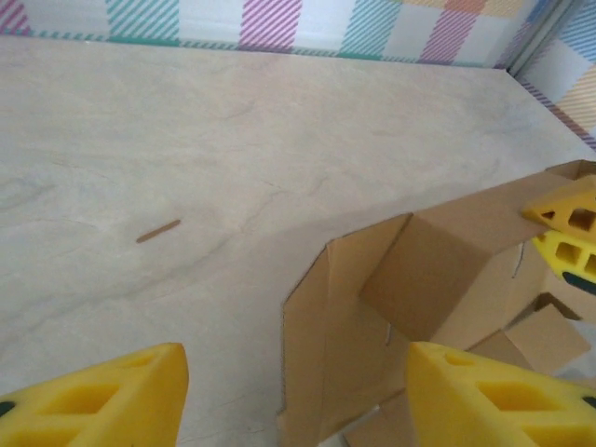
pixel x=488, y=99 z-depth: 629 mm
viewer distance to pixel x=342, y=95: 512 mm
measured depth of pixel x=221, y=106: 428 mm
closer to viewer pixel x=299, y=134 vs pixel x=329, y=304: pixel x=329, y=304
pixel x=259, y=83 distance from viewpoint: 478 mm
depth reading for pixel x=500, y=92: 660 mm
